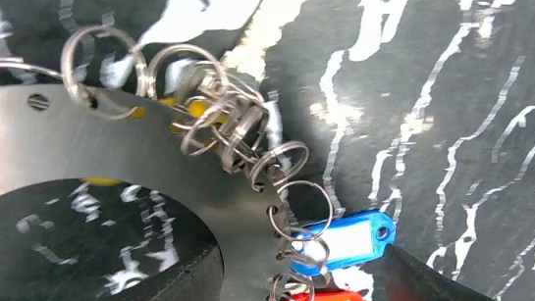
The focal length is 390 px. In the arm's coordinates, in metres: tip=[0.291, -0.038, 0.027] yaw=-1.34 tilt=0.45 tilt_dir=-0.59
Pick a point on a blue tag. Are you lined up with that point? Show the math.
Blue tag: at (356, 238)
Spot straight below the gripper: (299, 248)
Error right in the picture ≈ 0.026 m
Error up in the picture ≈ -0.003 m
Picture right, in the arm's axes = (cos(yaw), sin(yaw)) = (cos(-1.34), sin(-1.34)) = (0.229, -0.973)
Picture up, in the arm's axes = (-sin(yaw), cos(yaw)) = (0.973, 0.229)
Move = error right × picture right + error up × picture up = 0.026 × (0.229, -0.973) + (-0.003) × (0.973, 0.229) = (0.003, -0.026) m
Target = tip + move = (0.291, -0.038) + (0.003, -0.026) = (0.294, -0.064) m
Distance to move = √(0.003² + (-0.026)²) = 0.026 m
Lined up (within 0.02 m)? 0.026 ≥ 0.02, so no
